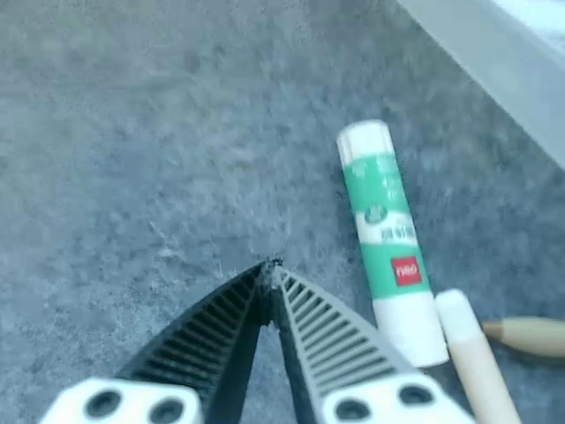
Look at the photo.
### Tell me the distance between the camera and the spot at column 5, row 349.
17.7 centimeters

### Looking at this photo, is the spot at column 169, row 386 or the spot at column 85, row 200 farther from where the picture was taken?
The spot at column 85, row 200

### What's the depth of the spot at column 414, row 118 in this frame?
15.2 centimeters

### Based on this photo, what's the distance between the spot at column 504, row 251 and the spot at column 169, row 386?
11.4 centimeters

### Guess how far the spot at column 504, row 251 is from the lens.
13.4 centimeters

